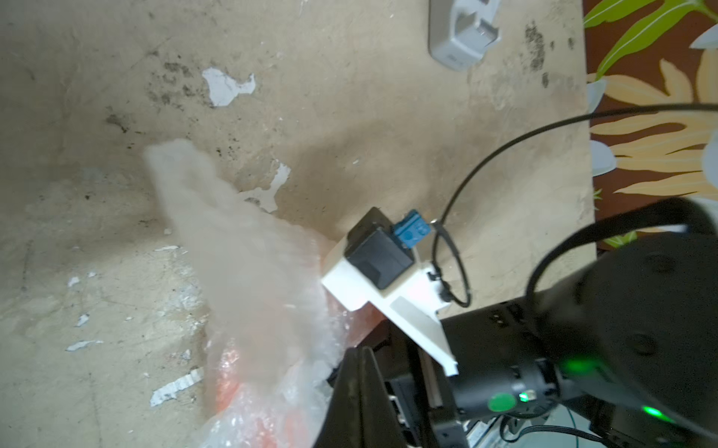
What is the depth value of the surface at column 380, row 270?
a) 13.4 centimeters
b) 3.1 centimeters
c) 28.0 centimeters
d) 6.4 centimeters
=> a) 13.4 centimeters
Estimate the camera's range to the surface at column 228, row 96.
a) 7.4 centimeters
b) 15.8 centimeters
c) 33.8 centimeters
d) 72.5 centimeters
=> b) 15.8 centimeters
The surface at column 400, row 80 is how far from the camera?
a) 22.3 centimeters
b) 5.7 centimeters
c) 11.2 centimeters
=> a) 22.3 centimeters
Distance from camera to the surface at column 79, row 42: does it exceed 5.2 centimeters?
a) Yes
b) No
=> a) Yes
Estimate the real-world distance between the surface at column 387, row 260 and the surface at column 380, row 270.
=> 0.6 centimeters
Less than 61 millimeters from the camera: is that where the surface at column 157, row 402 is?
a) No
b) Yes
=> a) No
